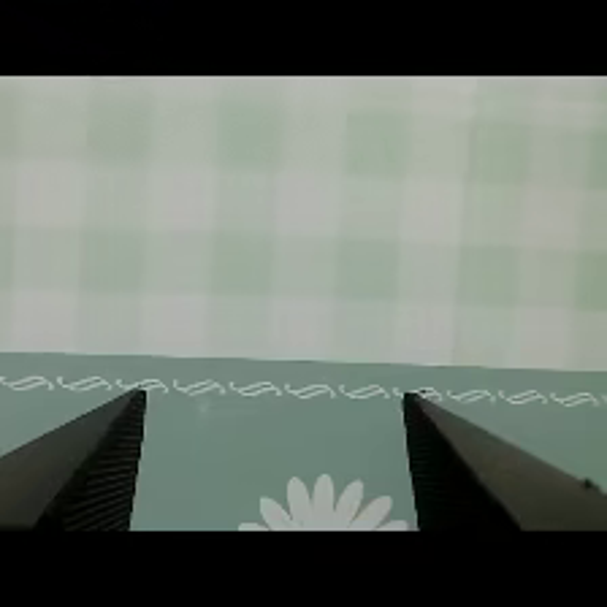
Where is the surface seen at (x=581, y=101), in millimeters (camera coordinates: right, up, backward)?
(180, 129, -394)

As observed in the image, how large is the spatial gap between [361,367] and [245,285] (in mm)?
87

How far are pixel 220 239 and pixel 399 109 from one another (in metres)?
0.13

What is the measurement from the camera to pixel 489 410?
0.41 m

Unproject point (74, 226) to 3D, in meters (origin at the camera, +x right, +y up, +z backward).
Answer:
(-0.123, 0.052, -0.384)

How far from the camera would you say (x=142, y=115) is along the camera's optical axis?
381 mm

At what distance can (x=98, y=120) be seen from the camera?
14.97 inches

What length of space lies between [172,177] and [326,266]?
0.11 m

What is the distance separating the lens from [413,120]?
1.277ft

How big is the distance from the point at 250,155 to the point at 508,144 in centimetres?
15.6

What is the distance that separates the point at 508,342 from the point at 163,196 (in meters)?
0.23

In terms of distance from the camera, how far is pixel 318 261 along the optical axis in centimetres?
39.4

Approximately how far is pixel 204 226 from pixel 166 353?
80 millimetres

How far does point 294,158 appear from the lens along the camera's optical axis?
0.39 meters

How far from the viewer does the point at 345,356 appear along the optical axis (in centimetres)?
40.0

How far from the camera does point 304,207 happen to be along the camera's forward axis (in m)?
0.39

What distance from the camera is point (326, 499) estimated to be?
1.323ft

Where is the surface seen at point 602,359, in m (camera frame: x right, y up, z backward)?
(0.202, -0.028, -0.410)
